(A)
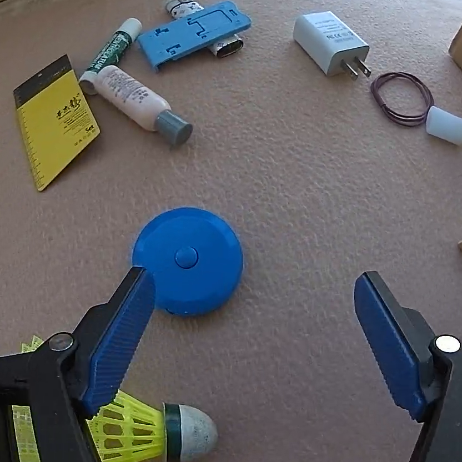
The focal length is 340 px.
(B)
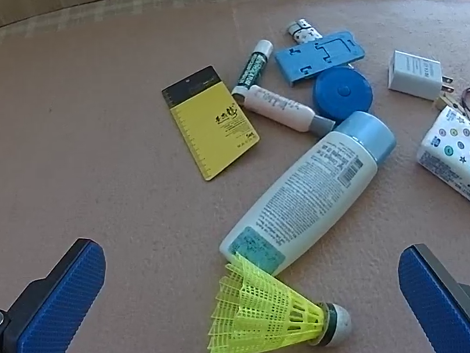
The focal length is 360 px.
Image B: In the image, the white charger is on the right.
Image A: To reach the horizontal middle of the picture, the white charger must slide left.
